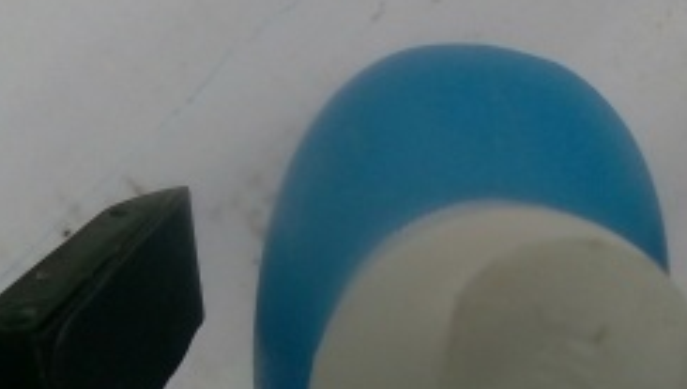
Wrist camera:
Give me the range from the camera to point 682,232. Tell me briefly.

The distance from the camera to point 682,232 is 22.8 cm.

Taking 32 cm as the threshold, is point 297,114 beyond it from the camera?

Nope

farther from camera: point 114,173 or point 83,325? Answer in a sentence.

Comparing how far point 114,173 and point 83,325 are from the camera, the farther is point 114,173.

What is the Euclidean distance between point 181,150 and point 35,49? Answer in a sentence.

A straight line from point 181,150 to point 35,49 would be 6.7 cm long.

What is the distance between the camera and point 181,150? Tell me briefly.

The image puts point 181,150 at a depth of 23.8 cm.

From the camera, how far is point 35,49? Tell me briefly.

From the lens, point 35,49 is about 23.9 cm away.

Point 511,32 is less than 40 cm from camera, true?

Yep

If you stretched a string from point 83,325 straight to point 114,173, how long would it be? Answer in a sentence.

A string stretched from point 83,325 to point 114,173 would measure 18.3 cm.

